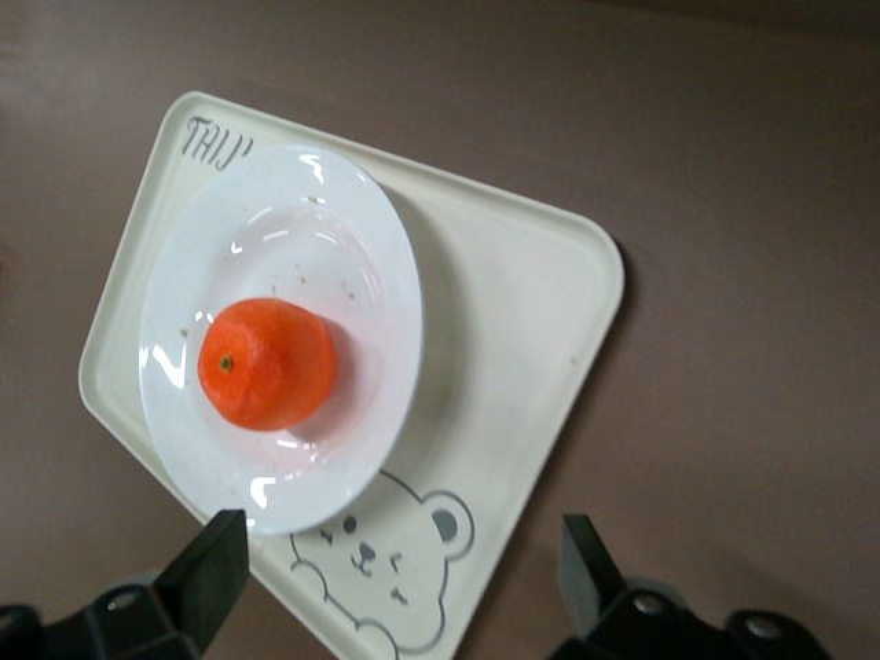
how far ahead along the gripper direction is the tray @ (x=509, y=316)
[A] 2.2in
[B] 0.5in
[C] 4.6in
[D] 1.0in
C
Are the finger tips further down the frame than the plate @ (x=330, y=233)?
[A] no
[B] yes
B
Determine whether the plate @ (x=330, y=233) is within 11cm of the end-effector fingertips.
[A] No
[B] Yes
A
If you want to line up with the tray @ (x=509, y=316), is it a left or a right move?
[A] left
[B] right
B
